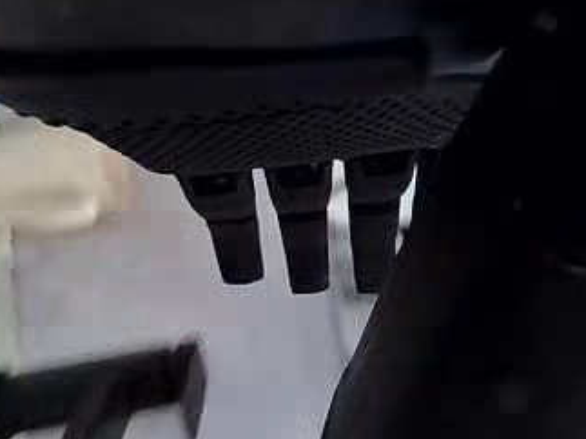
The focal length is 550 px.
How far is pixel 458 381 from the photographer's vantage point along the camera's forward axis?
0.058 meters

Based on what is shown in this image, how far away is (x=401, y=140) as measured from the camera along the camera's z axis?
81 millimetres

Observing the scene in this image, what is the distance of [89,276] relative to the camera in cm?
56.6

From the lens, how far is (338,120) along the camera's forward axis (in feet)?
0.246

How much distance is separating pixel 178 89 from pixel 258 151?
0.78 inches

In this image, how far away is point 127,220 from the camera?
58.0 centimetres

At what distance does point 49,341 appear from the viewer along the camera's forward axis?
549 mm

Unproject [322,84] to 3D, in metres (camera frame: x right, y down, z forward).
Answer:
(0.003, -0.015, 0.065)

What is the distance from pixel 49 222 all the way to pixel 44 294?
0.072 m

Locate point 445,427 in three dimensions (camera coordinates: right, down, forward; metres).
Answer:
(0.018, 0.024, 0.059)

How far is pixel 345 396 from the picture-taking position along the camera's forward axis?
0.073 meters

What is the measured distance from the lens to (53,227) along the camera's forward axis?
575 mm

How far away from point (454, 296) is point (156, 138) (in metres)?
0.044

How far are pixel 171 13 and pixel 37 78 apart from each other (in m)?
0.017

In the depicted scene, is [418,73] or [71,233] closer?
[418,73]

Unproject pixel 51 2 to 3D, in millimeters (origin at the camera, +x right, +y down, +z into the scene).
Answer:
(-21, -19, 56)

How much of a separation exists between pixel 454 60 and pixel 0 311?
609 millimetres

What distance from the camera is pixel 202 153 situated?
8.2 cm

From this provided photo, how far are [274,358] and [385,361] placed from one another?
1.595ft

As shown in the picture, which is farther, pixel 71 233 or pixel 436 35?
pixel 71 233

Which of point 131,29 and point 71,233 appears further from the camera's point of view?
point 71,233
